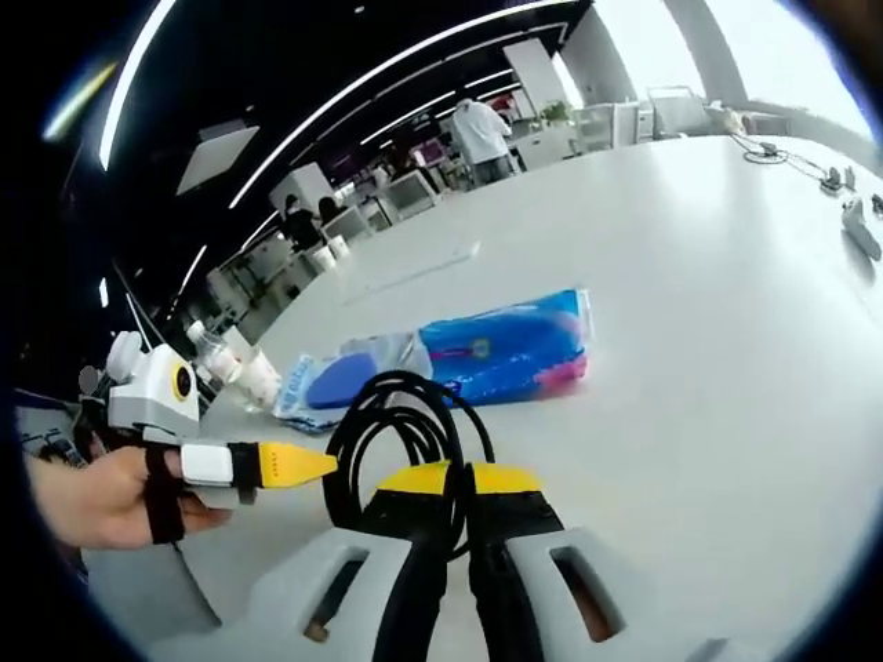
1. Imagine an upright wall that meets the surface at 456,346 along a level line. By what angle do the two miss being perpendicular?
Approximately 69 deg.
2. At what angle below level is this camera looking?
Approximately 30 deg.
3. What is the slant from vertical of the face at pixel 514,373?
Approximately 87 deg.
